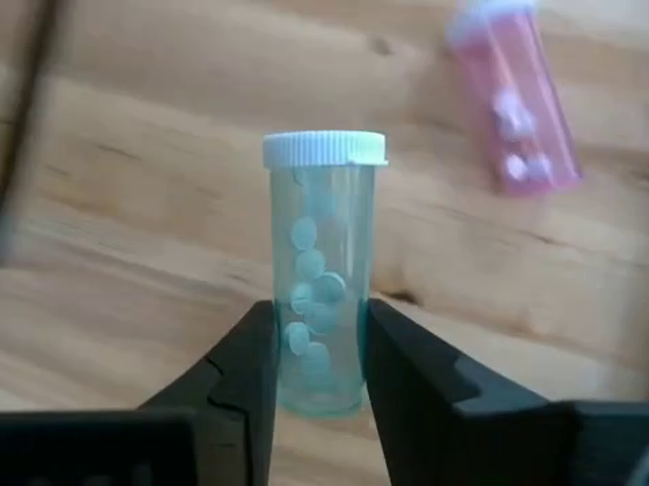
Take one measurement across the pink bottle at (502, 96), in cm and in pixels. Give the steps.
Physical span ≈ 2.8 cm
Edge pixels: (468, 105), (550, 84)
Apparent span = √((550 − 468)² + (105 − 84)²) = 85 px
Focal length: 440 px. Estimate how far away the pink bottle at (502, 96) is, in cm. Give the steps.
Depth = focal length × physical span ÷ apparent span = 440 × 2.8 ÷ 85 = 14.5 cm
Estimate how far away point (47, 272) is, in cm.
16.4
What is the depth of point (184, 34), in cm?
16.3
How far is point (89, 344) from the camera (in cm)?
16.3
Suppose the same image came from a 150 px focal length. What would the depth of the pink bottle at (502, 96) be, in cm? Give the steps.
Depth = focal length × physical span ÷ apparent span = 150 × 2.8 ÷ 85 = 4.9 cm
